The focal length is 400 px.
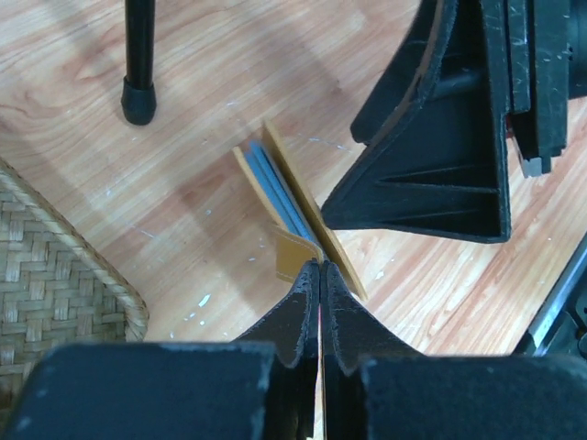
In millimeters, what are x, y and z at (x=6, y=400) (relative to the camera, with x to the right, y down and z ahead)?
(-141, 89, 205)

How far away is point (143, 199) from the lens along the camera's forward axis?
241 millimetres

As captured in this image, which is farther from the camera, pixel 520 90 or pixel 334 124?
pixel 334 124

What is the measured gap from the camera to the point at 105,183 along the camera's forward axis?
0.23 meters

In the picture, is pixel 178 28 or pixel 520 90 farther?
pixel 178 28

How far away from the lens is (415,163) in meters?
0.15

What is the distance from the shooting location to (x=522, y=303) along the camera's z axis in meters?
0.33

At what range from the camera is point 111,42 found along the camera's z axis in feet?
0.81

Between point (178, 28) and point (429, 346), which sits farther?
point (429, 346)

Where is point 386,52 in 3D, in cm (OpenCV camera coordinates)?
(7.6, -13.7, 31.9)

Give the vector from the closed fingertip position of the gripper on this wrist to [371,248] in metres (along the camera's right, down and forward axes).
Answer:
(0.047, 0.002, 0.140)

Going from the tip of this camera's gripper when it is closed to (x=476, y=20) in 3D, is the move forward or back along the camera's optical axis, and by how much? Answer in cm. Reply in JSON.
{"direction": "back", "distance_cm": 3.4}

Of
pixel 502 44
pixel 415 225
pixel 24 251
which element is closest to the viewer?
pixel 502 44

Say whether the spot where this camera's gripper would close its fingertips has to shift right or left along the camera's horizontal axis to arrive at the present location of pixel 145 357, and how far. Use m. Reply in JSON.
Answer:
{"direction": "left", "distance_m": 0.023}

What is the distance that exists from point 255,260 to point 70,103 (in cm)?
14.0

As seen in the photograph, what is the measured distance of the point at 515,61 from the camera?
10.7 cm

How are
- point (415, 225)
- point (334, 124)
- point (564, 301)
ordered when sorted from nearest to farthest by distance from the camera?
1. point (415, 225)
2. point (334, 124)
3. point (564, 301)

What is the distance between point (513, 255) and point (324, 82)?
22.2 centimetres

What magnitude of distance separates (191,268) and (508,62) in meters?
0.20

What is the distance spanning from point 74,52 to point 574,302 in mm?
441

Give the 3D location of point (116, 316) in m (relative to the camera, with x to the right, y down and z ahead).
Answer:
(-0.097, 0.053, 0.225)

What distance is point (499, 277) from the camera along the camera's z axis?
327mm

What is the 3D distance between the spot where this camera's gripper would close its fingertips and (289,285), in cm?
11.8

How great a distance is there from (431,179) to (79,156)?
19.3 centimetres

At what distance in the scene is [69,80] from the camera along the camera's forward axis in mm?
236

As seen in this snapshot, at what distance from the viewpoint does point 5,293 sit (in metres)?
0.21

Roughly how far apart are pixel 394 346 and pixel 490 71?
0.281ft
